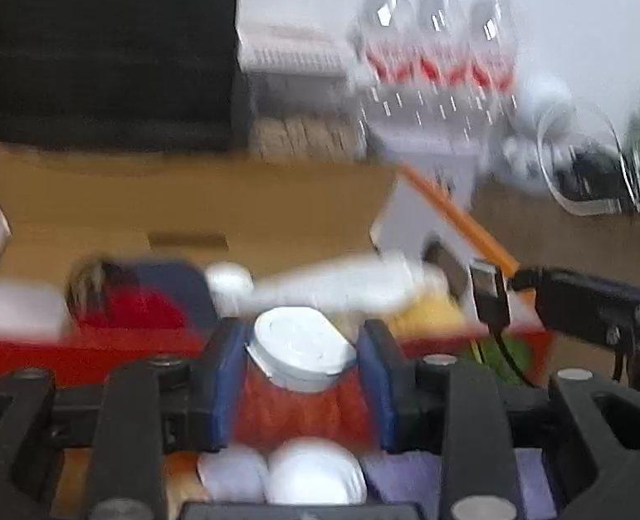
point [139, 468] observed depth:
7.3 centimeters
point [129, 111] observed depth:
51.9 centimeters
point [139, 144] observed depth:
53.0 centimeters
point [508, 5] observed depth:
62.7 centimeters
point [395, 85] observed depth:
62.3 centimeters
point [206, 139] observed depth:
53.9 centimeters
